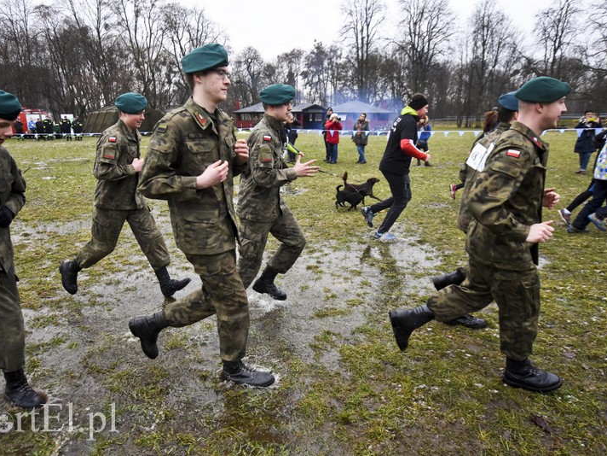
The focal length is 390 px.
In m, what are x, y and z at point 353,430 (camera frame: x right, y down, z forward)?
(0.33, 1.33, 2.56)

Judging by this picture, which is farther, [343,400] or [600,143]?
[600,143]

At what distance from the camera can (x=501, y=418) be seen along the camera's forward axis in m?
2.66

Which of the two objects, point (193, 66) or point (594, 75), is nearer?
point (193, 66)

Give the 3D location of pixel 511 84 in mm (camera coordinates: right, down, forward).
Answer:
(27027, -18732, 51439)

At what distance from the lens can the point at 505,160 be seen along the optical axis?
2496mm

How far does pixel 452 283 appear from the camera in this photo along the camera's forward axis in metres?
4.27

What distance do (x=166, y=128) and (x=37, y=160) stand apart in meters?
18.2

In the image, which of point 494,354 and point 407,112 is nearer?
point 494,354

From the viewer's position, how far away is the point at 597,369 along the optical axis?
3177 mm

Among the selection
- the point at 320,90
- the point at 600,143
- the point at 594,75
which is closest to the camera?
the point at 600,143

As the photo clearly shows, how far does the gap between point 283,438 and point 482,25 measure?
198 ft

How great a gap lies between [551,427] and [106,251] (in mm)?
4270

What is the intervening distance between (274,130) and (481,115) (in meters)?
53.1

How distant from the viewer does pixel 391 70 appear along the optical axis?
5341 cm

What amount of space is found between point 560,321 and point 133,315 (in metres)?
4.34

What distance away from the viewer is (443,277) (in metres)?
4.32

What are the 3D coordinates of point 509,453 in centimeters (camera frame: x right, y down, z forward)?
(124, 136, 239)

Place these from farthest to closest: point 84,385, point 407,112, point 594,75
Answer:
point 594,75 > point 407,112 > point 84,385

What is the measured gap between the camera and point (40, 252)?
586 centimetres

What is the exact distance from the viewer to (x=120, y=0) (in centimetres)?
4688

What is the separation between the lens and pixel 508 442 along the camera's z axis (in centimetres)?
246

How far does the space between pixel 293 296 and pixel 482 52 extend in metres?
57.5
